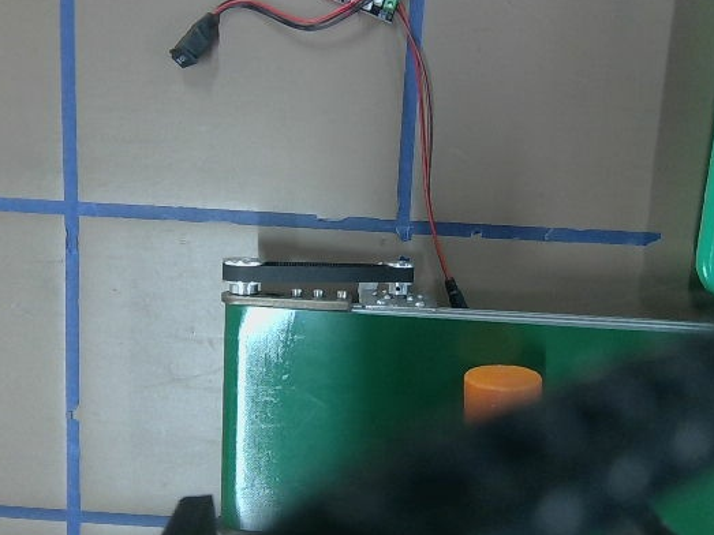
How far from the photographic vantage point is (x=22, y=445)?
18.90 inches

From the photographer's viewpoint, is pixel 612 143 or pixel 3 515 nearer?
pixel 612 143

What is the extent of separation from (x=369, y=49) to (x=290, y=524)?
0.38m

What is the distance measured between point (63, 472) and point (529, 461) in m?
0.45

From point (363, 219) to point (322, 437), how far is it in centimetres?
15.6

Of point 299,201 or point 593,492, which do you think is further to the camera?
point 299,201

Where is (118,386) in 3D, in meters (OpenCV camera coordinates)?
(-0.180, 0.090, 0.474)

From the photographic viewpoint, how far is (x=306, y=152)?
451mm

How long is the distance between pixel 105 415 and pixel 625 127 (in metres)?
0.43

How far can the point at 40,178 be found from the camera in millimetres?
454

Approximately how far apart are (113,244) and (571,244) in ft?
1.09

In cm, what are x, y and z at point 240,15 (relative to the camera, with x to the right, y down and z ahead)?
(-8.0, -17.3, 43.9)

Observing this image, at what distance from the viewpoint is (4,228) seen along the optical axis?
0.46m

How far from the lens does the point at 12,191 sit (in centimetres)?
45.5

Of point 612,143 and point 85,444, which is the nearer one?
point 612,143

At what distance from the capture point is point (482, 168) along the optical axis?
45.2cm

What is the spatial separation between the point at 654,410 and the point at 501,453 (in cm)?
4.0

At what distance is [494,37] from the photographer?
0.44m

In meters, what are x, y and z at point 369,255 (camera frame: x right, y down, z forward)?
(0.009, -0.008, 0.460)

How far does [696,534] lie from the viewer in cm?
41.4

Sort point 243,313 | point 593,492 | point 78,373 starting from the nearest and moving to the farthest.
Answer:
point 593,492, point 243,313, point 78,373

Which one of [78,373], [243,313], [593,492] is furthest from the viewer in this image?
[78,373]

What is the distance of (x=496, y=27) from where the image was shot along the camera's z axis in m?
0.44
